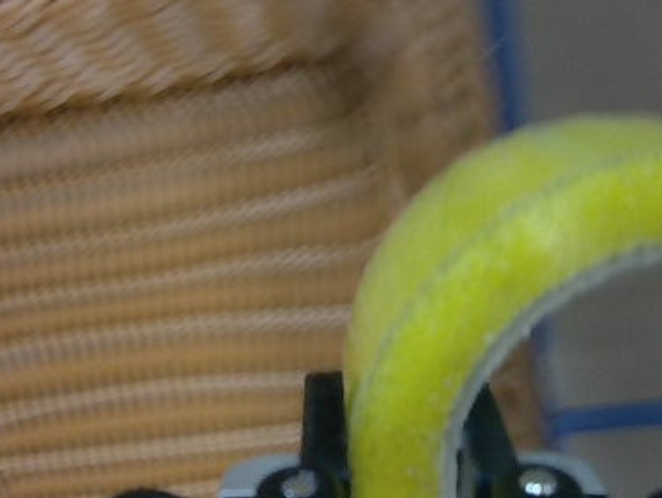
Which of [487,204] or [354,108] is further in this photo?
[354,108]

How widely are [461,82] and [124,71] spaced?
0.113 metres

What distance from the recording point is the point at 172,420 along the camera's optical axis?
322 mm

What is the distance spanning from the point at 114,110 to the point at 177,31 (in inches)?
2.06

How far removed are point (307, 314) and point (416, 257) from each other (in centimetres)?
17.3

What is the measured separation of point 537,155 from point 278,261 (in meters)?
0.174

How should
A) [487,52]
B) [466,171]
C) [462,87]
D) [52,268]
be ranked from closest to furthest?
[466,171] < [462,87] < [487,52] < [52,268]

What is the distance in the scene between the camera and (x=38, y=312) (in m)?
0.318

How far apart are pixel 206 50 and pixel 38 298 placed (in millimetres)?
118

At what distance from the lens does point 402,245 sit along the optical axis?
6.05 inches

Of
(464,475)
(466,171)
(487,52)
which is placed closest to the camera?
(464,475)

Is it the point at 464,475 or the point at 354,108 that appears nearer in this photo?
the point at 464,475

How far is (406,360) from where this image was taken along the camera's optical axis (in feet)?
0.435

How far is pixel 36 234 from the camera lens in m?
0.311

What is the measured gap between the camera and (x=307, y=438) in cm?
13.3

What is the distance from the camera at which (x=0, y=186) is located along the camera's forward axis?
12.15 inches

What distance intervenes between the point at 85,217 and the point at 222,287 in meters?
0.057

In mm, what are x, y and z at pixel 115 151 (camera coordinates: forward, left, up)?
(300, 78, 35)

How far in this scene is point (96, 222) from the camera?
0.308 metres

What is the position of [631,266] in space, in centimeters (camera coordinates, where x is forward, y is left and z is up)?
(12.8, -4.6, -0.3)

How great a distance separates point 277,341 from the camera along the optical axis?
1.029ft

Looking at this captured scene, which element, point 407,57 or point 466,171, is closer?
point 466,171

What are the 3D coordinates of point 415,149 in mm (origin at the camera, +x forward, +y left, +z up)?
(280, -28, 34)
